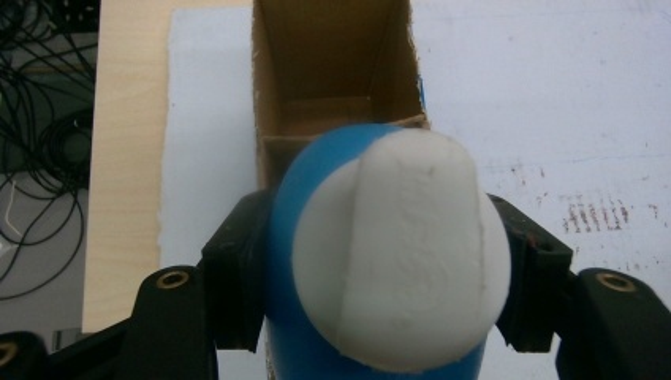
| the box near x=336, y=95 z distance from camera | 0.365 meters |
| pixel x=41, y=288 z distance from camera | 1.002 meters |
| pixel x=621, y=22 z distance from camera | 0.400 meters |
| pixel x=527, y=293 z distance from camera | 0.074 meters |
